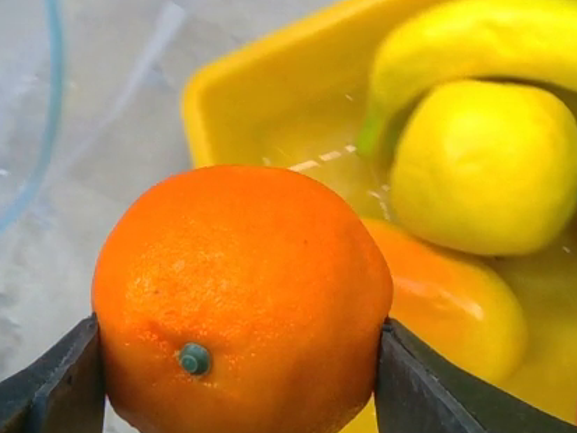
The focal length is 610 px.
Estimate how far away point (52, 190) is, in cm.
42.2
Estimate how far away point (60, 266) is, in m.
0.410
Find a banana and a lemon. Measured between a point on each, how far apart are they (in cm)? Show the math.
Banana: at (572, 42), depth ≈ 22.6 cm
Lemon: at (485, 175), depth ≈ 23.3 cm
Offset in the image plane ≈ 5.8 cm
Depth offset = 23.3 - 22.6 = 0.7 cm
Distance = √(offset in the image plane² + depth offset²) = √(5.8² + 0.7²) = 5.8 cm
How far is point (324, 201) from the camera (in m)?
0.134
